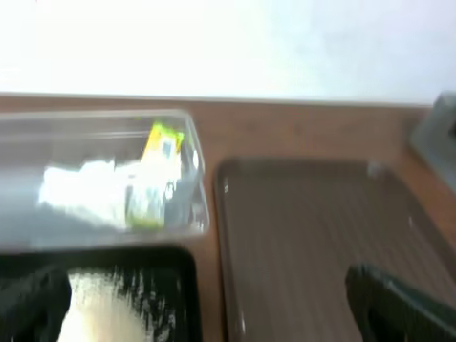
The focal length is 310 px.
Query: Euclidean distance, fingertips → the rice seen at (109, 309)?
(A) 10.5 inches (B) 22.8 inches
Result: A
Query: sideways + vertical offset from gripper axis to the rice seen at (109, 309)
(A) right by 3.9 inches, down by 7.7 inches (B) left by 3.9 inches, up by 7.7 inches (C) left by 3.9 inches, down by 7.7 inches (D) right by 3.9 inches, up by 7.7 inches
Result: C
